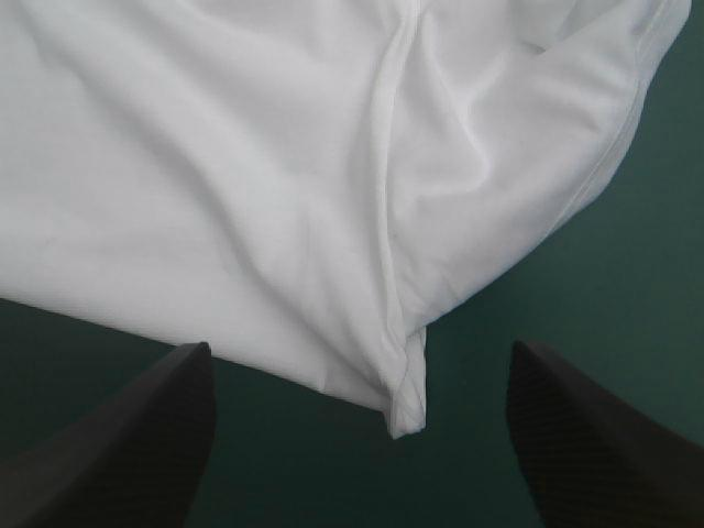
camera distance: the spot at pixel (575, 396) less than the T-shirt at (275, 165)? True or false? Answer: True.
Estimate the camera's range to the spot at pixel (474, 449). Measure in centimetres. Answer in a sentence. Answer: The estimated depth of the spot at pixel (474, 449) from the camera is 25.7 cm.
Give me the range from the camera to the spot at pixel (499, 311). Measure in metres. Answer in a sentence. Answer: In this image, the depth of the spot at pixel (499, 311) is roughly 0.255 m.
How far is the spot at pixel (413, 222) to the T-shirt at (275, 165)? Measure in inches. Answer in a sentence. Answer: The actual distance between the spot at pixel (413, 222) and the T-shirt at (275, 165) is close to 2.9 in.
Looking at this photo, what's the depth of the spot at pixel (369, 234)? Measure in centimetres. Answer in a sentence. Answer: Looking through the camera, the spot at pixel (369, 234) is about 26.4 cm away.
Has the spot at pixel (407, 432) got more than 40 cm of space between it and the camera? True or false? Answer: False.
